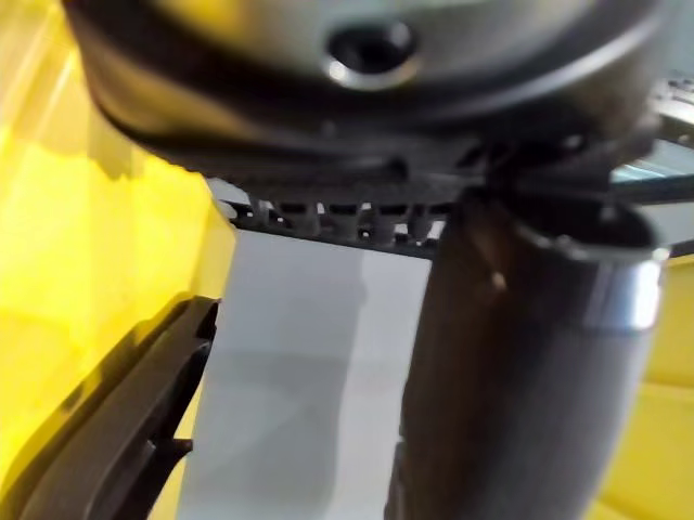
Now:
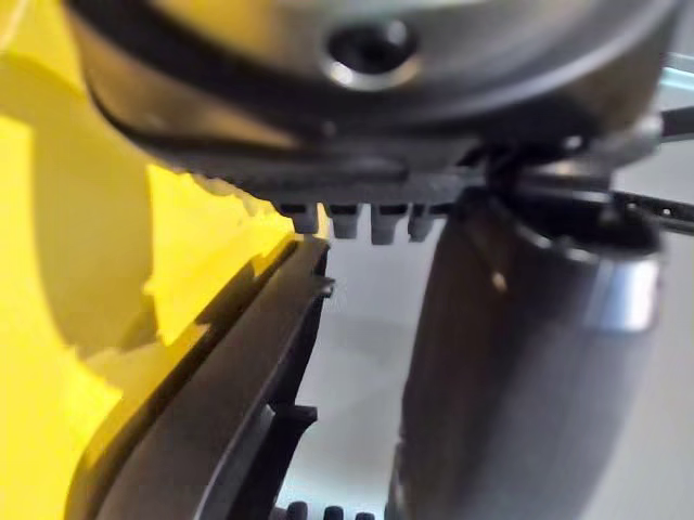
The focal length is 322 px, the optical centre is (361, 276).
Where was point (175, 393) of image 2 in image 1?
[92, 421]
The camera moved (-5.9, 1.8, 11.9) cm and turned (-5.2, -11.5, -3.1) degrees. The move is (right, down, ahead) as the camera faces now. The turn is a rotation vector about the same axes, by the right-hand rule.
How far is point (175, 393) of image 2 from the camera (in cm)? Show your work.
Match in image 1: (92, 421)
Lens distortion: small
Corrected for the turn = (92, 421) rotated by (5.2, 11.5, 3.1) degrees = (188, 361)
Disparity in y = 361 − 393 = -32 px
Pixels from centre = 361 − 276 = 85 px
Depth = (focal length × move down − pixels from centre × move ahead) ÷ disparity = (322 × 1.8 − 85 × 11.9) ÷ (-32) = (579.6 − 1011.5) ÷ (-32) = -431.9 ÷ (-32) = 13.5 cm
